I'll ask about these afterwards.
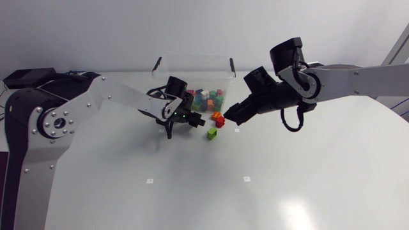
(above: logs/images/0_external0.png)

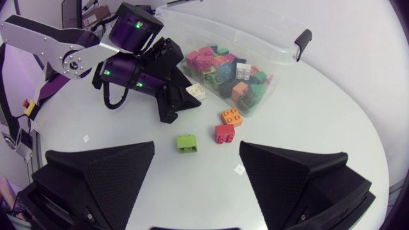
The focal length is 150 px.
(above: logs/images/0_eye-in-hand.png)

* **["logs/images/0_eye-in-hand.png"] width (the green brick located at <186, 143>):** 33 millimeters
